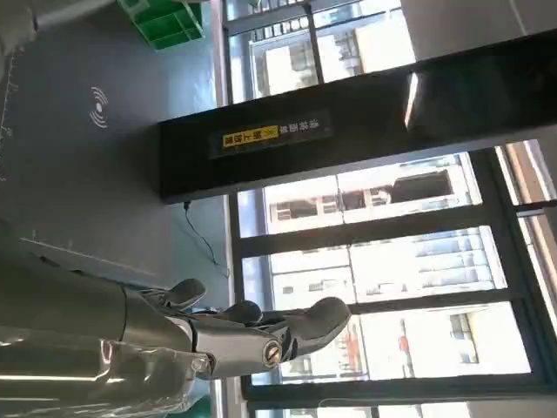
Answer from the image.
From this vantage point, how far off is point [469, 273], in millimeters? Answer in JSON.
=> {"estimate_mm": 2734}
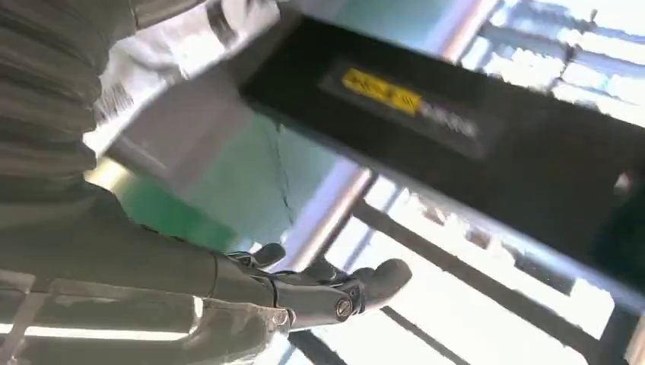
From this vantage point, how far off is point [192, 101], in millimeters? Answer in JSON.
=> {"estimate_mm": 375}
